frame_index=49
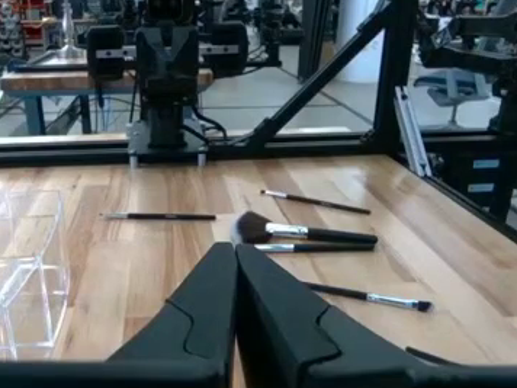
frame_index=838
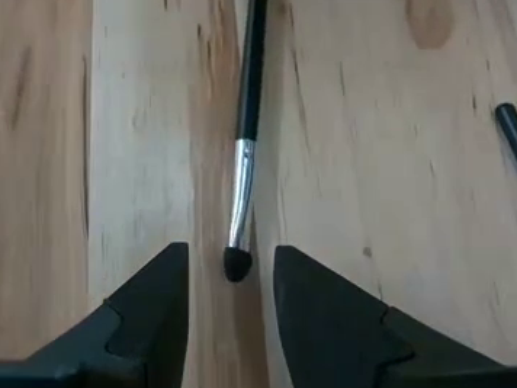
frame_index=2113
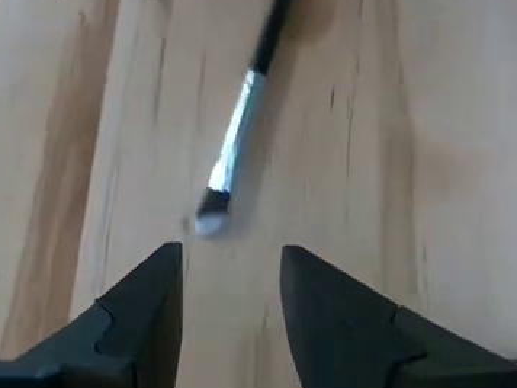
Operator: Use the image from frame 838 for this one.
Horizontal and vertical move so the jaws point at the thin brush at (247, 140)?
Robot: 0.4 cm right, then 2.2 cm up
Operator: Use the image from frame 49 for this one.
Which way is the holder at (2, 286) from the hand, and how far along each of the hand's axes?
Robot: 19.0 cm left, then 17.6 cm down, then 27.5 cm forward
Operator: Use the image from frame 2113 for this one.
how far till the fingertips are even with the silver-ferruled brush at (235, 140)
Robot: About 4.9 cm
